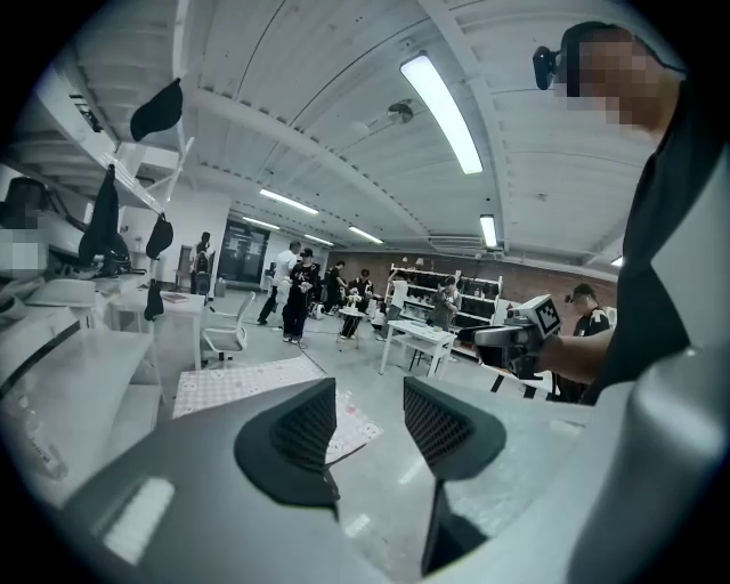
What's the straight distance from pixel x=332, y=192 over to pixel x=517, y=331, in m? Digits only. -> 3.523
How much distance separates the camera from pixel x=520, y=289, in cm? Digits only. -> 282.4
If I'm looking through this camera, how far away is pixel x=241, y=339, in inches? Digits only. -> 52.0
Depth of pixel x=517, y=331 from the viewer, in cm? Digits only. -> 23.0
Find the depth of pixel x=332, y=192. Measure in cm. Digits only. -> 297.0
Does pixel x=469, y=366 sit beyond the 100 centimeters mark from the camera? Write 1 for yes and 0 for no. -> 1
